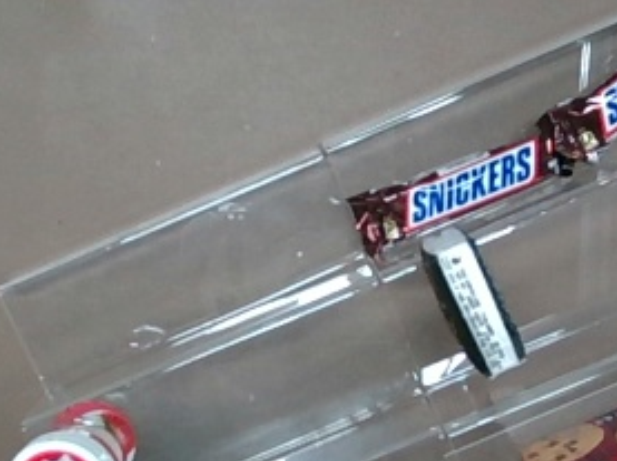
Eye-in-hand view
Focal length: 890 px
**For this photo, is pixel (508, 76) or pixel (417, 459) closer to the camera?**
Pixel (417, 459) is closer to the camera.

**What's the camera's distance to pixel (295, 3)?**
Estimated at 22.1in.

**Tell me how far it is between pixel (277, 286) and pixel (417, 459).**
Around 6.3in.

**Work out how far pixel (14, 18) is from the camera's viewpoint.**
Estimated at 22.1in.

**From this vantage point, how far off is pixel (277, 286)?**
22.4in from the camera.

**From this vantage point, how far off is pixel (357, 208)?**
Close to 20.4in.

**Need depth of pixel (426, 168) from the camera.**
22.3in.

